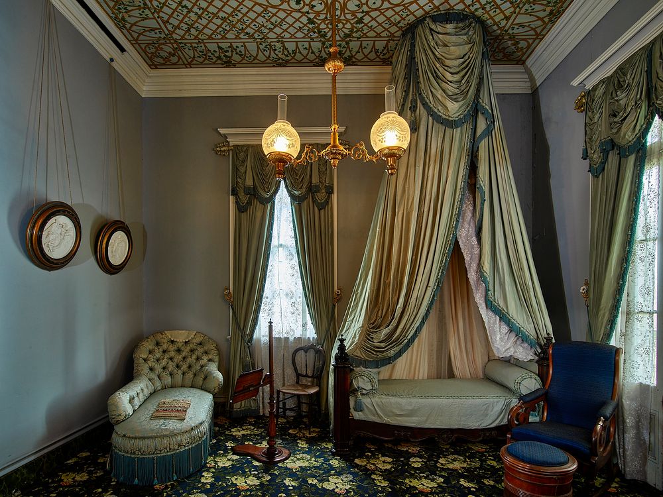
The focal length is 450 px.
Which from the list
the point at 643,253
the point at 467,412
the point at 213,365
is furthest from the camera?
the point at 213,365

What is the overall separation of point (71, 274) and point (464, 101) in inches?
147

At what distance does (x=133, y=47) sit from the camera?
4605 millimetres

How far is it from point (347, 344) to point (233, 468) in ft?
4.47

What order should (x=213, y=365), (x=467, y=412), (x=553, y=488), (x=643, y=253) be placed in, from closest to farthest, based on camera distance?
(x=553, y=488)
(x=643, y=253)
(x=467, y=412)
(x=213, y=365)

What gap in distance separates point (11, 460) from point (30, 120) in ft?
7.95

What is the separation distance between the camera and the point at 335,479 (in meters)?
3.32

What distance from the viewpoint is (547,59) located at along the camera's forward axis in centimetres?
446

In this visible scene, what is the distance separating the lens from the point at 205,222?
503 centimetres

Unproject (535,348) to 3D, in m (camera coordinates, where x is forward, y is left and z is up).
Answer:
(3.87, -1.77, -0.86)

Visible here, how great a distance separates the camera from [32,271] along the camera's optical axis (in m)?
3.28

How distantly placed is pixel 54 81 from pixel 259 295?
2657 millimetres

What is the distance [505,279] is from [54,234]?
3696mm

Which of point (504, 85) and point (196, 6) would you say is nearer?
point (196, 6)

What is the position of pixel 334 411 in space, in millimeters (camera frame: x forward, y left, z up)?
(3805, -25, -1392)

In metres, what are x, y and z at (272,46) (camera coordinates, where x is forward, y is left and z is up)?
(4.64, 0.61, 2.10)

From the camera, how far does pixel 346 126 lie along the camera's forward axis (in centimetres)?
503

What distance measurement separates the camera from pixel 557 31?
4.16 metres

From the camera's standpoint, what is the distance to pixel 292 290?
4902 mm

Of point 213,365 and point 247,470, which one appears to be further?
point 213,365

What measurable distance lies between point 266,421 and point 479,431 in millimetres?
2097

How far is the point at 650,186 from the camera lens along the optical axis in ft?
10.2

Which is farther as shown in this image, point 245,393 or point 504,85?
point 504,85
